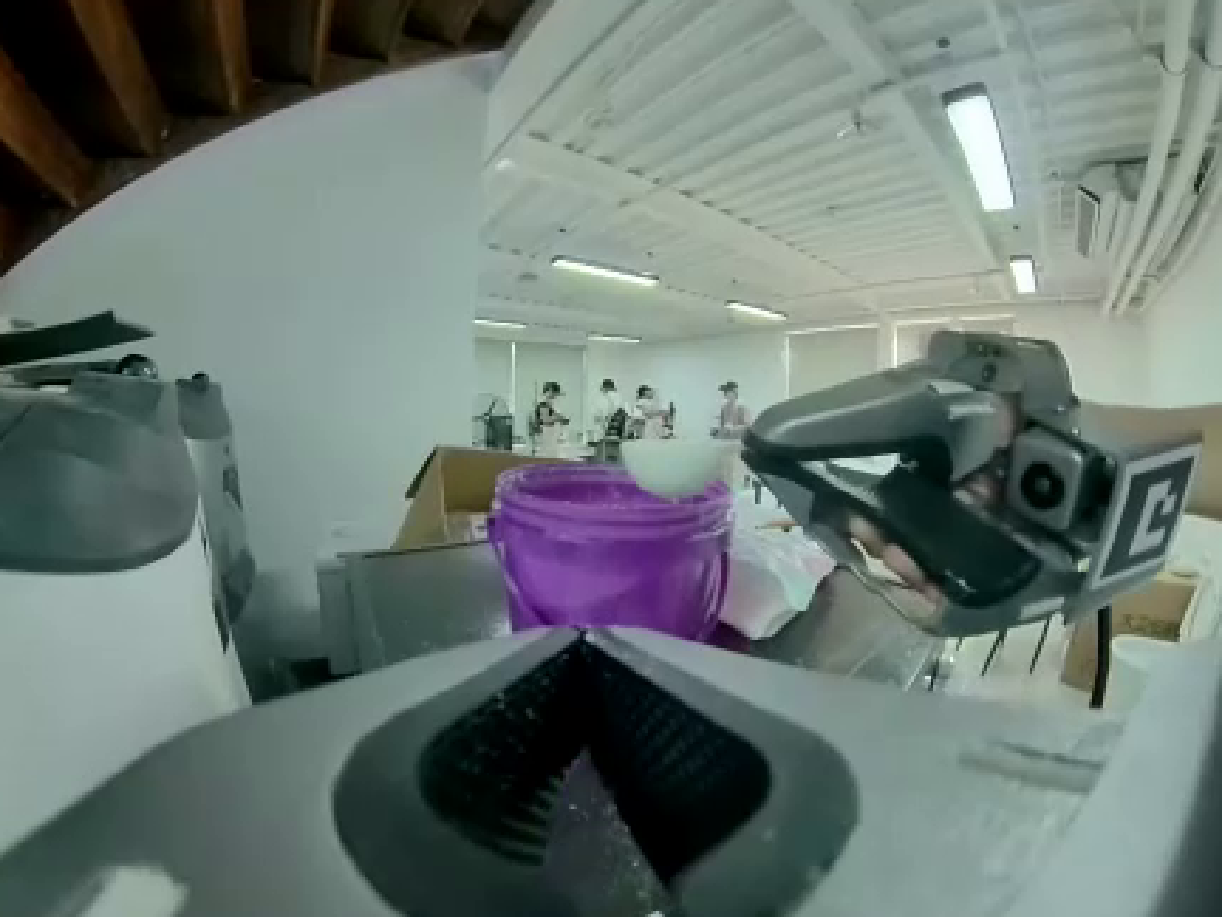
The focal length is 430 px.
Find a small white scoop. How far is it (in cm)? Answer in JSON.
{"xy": [666, 465], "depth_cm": 17.0}
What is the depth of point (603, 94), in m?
1.79
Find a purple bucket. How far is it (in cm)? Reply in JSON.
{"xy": [589, 550], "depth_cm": 22.1}
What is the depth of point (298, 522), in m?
1.27
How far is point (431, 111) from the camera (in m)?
1.35
